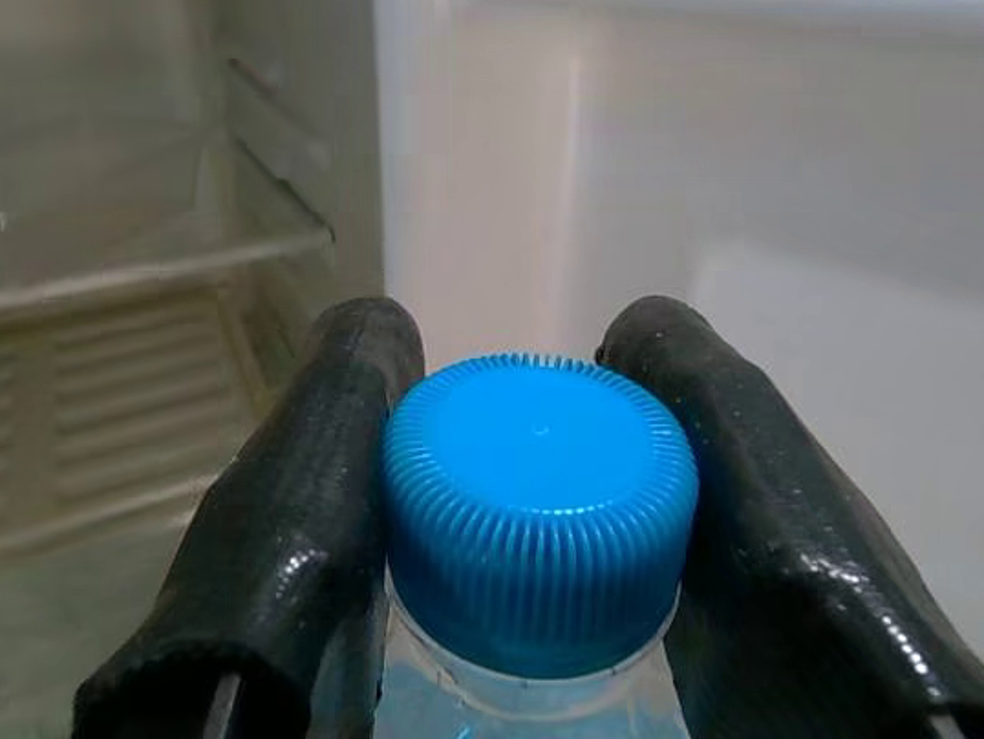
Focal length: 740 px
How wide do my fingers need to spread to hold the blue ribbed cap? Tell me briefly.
The blue ribbed cap: about 26 mm.

